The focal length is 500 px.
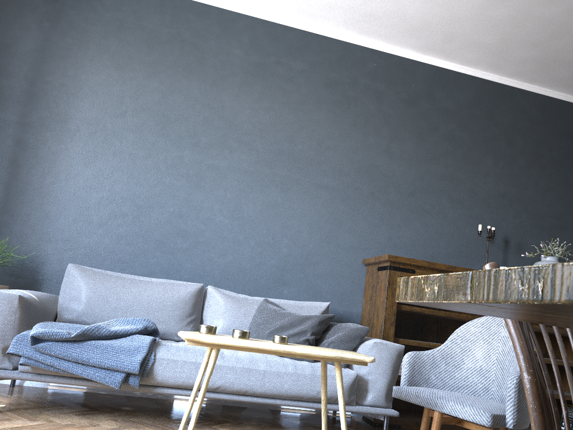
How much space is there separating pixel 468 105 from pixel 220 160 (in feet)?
7.35

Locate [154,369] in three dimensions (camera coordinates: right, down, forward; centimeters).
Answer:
(-66, 73, 249)

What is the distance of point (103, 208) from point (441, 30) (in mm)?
2887

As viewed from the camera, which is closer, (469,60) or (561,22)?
(561,22)

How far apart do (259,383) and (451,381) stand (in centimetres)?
97

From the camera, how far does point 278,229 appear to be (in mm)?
3743

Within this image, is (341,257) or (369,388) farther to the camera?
(341,257)

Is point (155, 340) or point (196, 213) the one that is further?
point (196, 213)

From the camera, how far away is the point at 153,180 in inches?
141

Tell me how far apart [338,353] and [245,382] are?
2.73 feet

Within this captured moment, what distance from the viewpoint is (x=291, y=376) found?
267 centimetres

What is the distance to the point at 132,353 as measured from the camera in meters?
2.48

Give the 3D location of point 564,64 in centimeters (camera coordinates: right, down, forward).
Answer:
(230, -131, 411)

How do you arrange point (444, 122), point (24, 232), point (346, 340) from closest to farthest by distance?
1. point (346, 340)
2. point (24, 232)
3. point (444, 122)

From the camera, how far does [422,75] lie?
425 cm

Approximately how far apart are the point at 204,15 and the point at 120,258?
197cm

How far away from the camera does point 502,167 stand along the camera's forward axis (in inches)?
170

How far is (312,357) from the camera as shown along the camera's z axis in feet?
6.38

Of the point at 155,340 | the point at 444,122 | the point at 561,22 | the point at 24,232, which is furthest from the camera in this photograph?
the point at 444,122

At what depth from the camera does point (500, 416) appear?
1.92 meters

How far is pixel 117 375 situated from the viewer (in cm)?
239

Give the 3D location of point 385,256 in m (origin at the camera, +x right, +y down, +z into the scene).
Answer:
(0.69, 0.23, 3.45)

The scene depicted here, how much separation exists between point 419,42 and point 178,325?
2936 millimetres
